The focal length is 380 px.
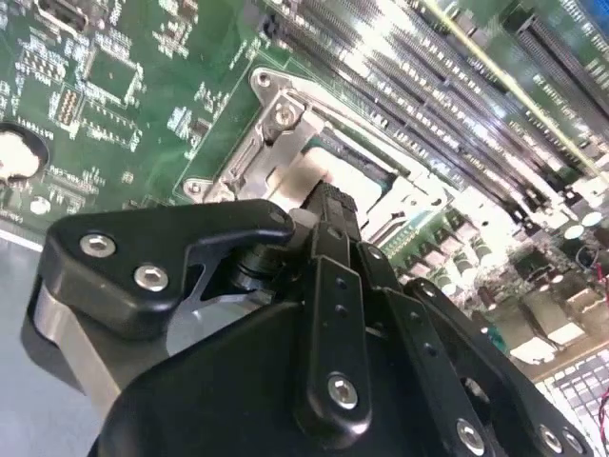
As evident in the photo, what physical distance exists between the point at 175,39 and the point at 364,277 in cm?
10.3

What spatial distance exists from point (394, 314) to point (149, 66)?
4.65 inches

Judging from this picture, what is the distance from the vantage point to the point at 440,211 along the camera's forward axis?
180 millimetres

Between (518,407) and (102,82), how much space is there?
163 mm

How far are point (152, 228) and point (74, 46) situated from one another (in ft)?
0.291

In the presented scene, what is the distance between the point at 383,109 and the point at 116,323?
0.119 metres

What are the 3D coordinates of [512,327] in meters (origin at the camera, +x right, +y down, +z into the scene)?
(0.119, 0.058, 0.213)

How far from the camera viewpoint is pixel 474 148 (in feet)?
0.521

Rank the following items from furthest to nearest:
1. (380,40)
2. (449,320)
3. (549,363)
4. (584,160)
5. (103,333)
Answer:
(549,363) > (584,160) > (380,40) > (449,320) > (103,333)

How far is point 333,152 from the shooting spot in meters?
0.154

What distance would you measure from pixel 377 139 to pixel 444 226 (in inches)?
2.44

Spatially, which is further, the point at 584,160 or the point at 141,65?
the point at 584,160

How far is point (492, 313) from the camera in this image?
0.227 meters

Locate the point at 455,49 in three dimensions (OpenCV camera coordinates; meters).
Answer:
(0.054, -0.063, 0.134)

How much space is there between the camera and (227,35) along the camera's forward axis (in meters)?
0.129

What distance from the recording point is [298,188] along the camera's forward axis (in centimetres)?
16.2

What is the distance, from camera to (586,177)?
0.514 ft

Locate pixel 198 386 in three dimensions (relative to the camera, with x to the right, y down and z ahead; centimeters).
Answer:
(-1.7, 2.6, 6.2)

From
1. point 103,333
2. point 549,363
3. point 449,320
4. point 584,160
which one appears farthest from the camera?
point 549,363

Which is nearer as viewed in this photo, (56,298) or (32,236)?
(56,298)

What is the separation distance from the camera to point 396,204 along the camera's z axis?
17.1 centimetres

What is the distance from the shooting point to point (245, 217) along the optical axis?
0.352 ft

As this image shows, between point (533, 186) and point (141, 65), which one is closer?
point (141, 65)
